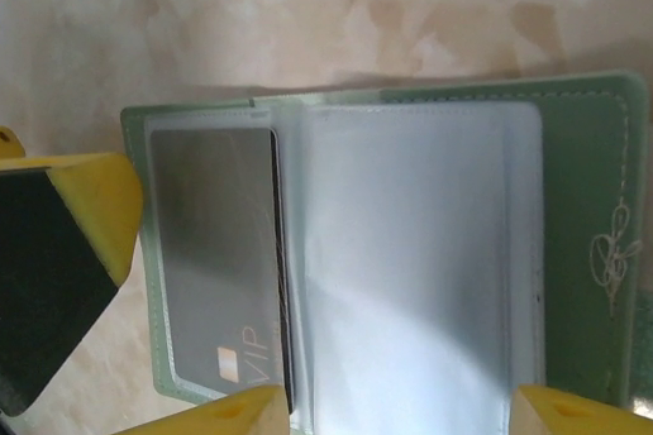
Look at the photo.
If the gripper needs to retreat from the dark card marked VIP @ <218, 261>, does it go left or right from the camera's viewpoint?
right
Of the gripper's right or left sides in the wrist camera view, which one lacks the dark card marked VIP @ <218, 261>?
right
